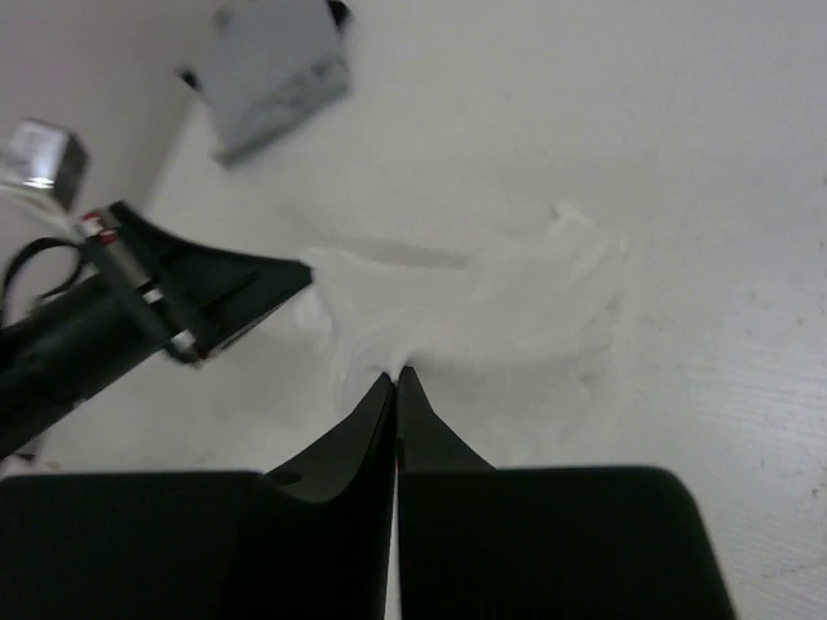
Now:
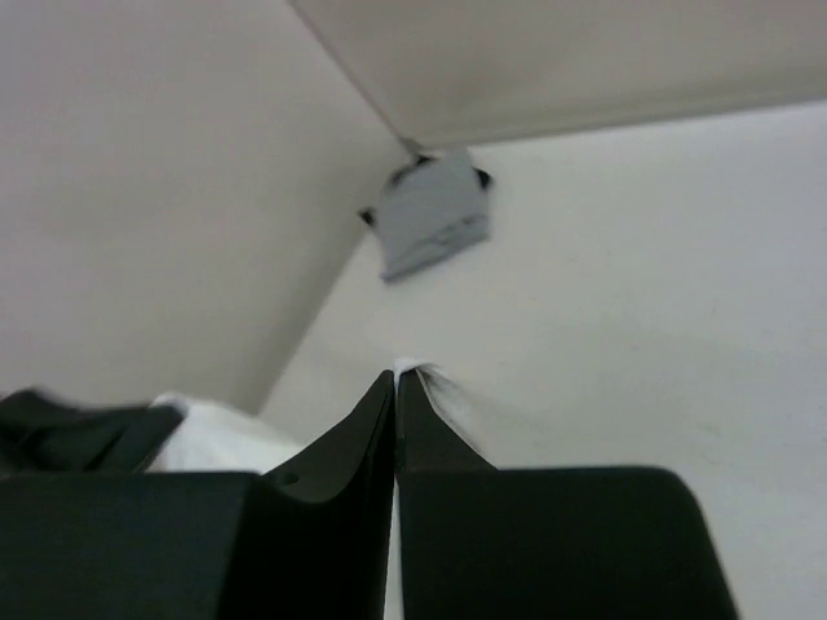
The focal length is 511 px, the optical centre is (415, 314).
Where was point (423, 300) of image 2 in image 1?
[273, 183]
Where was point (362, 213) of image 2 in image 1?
[182, 74]
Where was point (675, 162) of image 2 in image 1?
out of view
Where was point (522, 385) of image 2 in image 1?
[406, 283]
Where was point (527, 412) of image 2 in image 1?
[415, 318]
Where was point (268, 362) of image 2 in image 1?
hidden
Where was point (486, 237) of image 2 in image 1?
[346, 91]
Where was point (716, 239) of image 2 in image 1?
[644, 61]
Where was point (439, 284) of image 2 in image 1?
[292, 160]
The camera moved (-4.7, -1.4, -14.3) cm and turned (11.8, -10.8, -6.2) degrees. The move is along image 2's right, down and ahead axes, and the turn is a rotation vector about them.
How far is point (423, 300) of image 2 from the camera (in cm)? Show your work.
Same point in image 1: (273, 183)
Lens distortion: small
With the camera's turn undone = (273, 183) rotated by (-11.8, 10.8, 6.2) degrees = (384, 285)
Shift in x = 384 - 423 = -39 px
Pixels from centre = 384 - 415 = -31 px
Depth = (focal length · move right - pixels from centre · move ahead) / shift = (511 · (-4.7) - (-31) · (-14.3)) / (-39) = (-2401.7 - 443.3) / (-39) = -2845 / (-39) = 72.9 cm
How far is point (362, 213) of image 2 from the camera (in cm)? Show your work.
Same point in image 1: (182, 74)
Lens distortion: small
With the camera's turn undone = (182, 74) rotated by (-11.8, 10.8, 6.2) degrees = (320, 187)
Shift in x = 320 - 362 = -42 px
Pixels from centre = 320 - 415 = -95 px
Depth = (focal length · move right - pixels from centre · move ahead) / shift = (511 · (-4.7) - (-95) · (-14.3)) / (-42) = (-2401.7 - 1358.5) / (-42) = -3760.2 / (-42) = 89.5 cm
